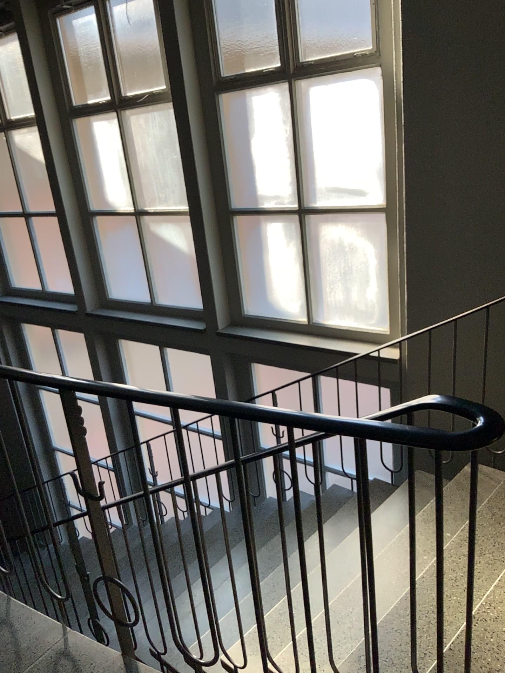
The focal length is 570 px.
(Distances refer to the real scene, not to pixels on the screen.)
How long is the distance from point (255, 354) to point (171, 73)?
2.12m

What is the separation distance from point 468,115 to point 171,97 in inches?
85.5

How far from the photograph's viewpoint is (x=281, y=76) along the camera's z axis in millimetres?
3592

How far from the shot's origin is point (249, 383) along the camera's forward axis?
4645 mm

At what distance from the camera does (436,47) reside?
282 centimetres

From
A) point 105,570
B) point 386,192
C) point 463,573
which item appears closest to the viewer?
point 105,570

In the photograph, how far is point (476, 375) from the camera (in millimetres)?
3256

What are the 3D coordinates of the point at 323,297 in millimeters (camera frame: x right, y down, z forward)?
(494, -264, 3990)

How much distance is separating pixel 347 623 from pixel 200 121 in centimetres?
332

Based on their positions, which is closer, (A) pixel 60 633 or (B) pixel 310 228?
(A) pixel 60 633

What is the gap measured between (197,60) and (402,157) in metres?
1.70

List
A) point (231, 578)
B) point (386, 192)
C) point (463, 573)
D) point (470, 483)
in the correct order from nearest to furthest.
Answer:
point (470, 483), point (231, 578), point (463, 573), point (386, 192)

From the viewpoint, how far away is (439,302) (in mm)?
3240

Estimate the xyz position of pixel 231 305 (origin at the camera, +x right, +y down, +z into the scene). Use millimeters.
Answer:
(-173, -233, 4449)

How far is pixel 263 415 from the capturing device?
129cm

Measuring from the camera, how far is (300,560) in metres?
1.85

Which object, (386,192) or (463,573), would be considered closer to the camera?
(463,573)

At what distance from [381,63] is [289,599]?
9.34ft

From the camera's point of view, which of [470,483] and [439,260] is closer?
[470,483]

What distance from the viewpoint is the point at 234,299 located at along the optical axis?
4.44m

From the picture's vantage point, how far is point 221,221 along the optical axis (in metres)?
4.23

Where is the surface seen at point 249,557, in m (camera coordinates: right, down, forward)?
(-0.01, 0.55, 1.40)

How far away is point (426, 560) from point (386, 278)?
185 cm
